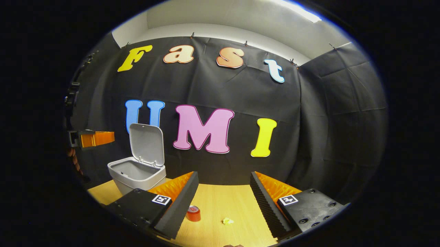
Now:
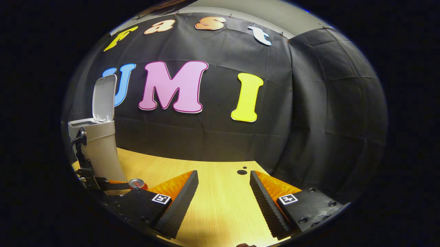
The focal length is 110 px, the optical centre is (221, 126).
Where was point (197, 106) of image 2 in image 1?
[225, 148]
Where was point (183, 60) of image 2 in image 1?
[212, 107]
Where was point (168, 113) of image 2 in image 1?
[201, 153]
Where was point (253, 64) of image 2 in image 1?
[269, 107]
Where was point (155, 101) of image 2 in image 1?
[189, 143]
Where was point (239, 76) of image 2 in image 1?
[258, 122]
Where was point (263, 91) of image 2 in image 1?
[276, 131]
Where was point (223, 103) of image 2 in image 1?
[245, 145]
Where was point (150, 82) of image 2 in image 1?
[183, 126]
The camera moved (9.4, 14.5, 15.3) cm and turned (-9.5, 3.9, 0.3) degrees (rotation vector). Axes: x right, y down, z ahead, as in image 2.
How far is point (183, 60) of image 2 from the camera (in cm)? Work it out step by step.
Match in image 1: (212, 107)
Lens distortion: too large to triangulate
Estimated depth ≈ 42.7 cm
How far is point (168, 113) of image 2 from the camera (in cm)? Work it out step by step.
Match in image 1: (201, 153)
Lens distortion: too large to triangulate
Estimated depth ≈ 49.3 cm
